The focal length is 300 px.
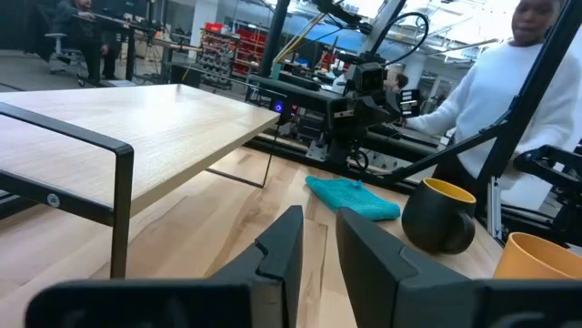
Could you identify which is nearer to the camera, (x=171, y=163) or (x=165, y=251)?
(x=171, y=163)

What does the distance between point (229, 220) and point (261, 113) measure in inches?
7.13

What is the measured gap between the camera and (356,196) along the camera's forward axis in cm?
60.3

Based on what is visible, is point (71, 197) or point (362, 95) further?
point (362, 95)

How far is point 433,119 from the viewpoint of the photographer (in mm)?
1100

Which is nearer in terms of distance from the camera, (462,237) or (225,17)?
(462,237)

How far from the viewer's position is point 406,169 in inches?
31.01

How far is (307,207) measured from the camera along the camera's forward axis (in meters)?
0.538

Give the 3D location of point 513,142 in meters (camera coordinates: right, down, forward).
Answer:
(0.515, -0.058, 0.683)

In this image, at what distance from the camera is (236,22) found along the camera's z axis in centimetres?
416.9

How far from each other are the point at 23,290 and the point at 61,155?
0.154 meters

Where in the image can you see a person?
[509,82]

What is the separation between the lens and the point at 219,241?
37.9cm

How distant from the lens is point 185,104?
0.420 m

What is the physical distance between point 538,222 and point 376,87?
0.675m

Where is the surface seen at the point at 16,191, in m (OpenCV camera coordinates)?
(-0.143, 0.013, 0.150)

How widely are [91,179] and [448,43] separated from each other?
192.27 inches

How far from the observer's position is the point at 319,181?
63.3cm
